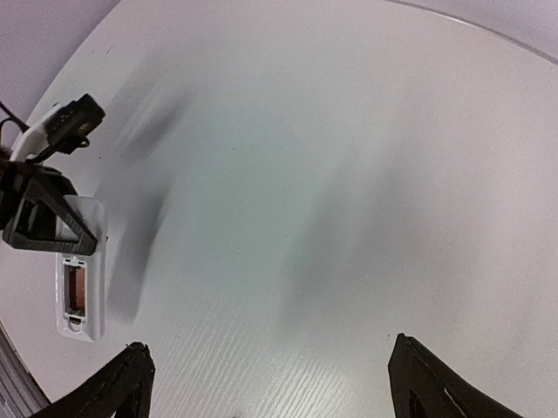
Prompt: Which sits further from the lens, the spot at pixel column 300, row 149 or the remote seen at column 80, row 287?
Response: the spot at pixel column 300, row 149

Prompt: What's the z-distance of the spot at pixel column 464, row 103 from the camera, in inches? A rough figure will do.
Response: 10in

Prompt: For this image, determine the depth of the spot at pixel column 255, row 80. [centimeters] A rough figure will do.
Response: 33cm

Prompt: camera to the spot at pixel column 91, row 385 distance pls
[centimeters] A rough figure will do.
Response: 6cm

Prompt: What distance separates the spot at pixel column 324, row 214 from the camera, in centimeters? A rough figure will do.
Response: 26cm

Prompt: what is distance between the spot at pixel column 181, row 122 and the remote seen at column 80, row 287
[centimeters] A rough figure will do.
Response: 21cm

